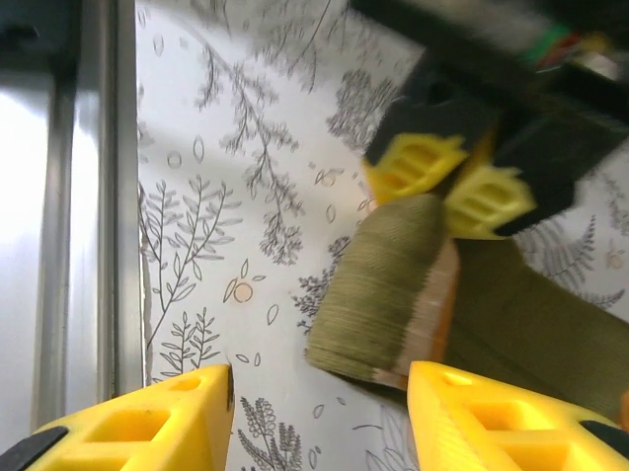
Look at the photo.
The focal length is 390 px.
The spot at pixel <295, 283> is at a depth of 159 mm.
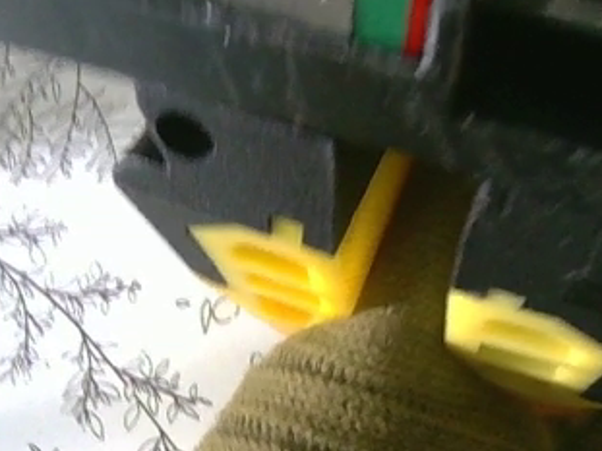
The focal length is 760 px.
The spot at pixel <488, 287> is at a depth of 71 mm.
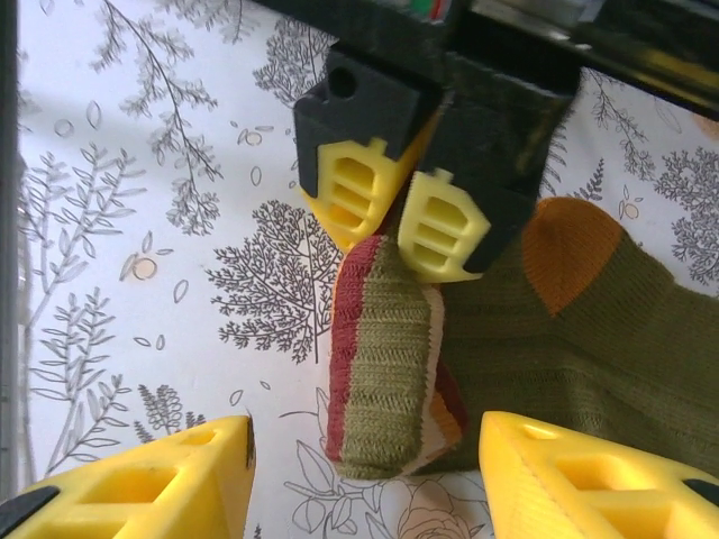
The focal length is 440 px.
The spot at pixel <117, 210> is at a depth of 152 mm.
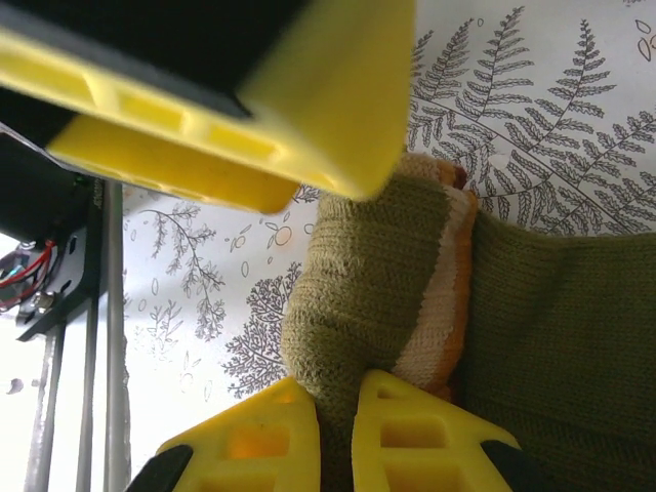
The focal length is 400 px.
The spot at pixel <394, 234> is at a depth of 87 mm.
